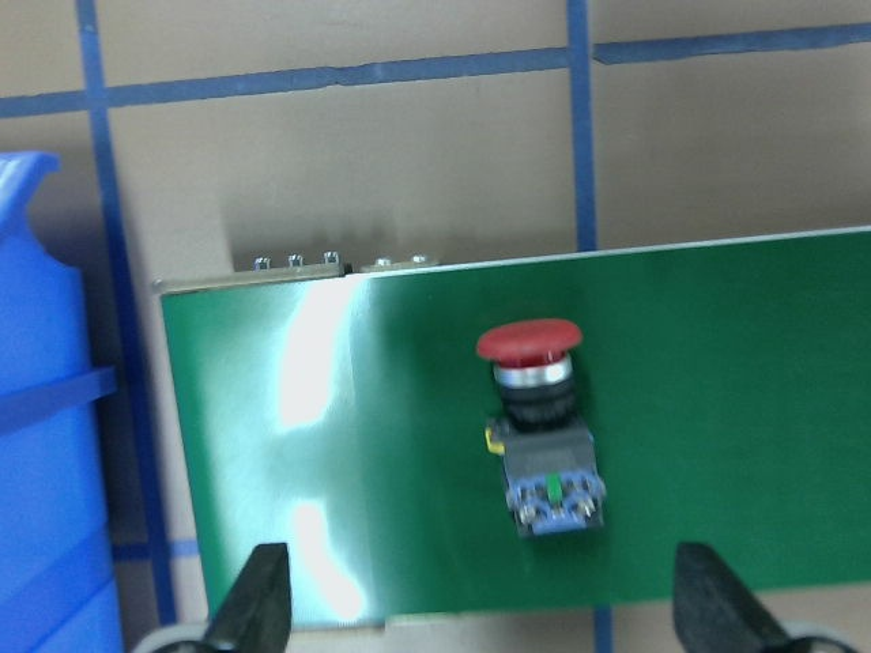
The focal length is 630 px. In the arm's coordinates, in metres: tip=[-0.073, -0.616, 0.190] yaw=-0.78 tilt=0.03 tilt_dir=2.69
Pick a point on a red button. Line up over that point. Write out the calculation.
Red button: at (527, 343)
Going straight down, the gripper lands at: (474, 437)
Error right in the image ≈ 0.019 m
Error up in the image ≈ 0.042 m
Image right, in the arm's axes = (cos(yaw), sin(yaw)) = (cos(-0.78), sin(-0.78)) = (0.711, -0.703)
Image up, in the arm's axes = (-sin(yaw), cos(yaw)) = (0.703, 0.711)
Move = error right * image right + error up * image up = 0.019 * (0.711, -0.703) + 0.042 * (0.703, 0.711) = (0.043, 0.017) m
New position = tip + move = (-0.073, -0.616) + (0.043, 0.017) = (-0.030, -0.599) m
Length of the move = sqrt(0.043^2 + 0.017^2) = 0.046 m
Lined up before the move (within 0.02 m)? 0.046 >= 0.02, so no
